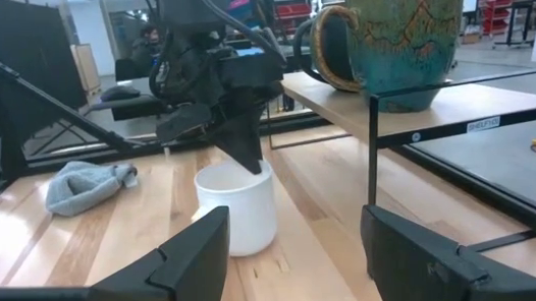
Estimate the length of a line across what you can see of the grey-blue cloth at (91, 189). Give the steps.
True size ≈ 10.8 cm
Endpoints: (48, 189), (119, 189)
Size in the image = 119 - 48 = 71 px
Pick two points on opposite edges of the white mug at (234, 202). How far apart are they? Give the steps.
True size ≈ 10.6 cm
Endpoints: (234, 162), (234, 255)
Size in the image = 255 - 162 = 93 px
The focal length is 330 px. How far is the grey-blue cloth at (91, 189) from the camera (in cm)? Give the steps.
Depth = focal length * true size / size in the image = 330 * 10.8 / 71 = 50.2 cm
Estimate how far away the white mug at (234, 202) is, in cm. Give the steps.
Depth = focal length * true size / size in the image = 330 * 10.6 / 93 = 37.6 cm
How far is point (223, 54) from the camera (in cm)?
32.9
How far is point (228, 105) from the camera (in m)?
0.339
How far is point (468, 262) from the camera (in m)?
0.065
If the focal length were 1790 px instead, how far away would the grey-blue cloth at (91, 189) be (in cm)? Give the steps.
Depth = focal length * true size / size in the image = 1790 * 10.8 / 71 = 272.3 cm
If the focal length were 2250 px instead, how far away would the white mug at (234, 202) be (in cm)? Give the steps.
Depth = focal length * true size / size in the image = 2250 * 10.6 / 93 = 256.5 cm
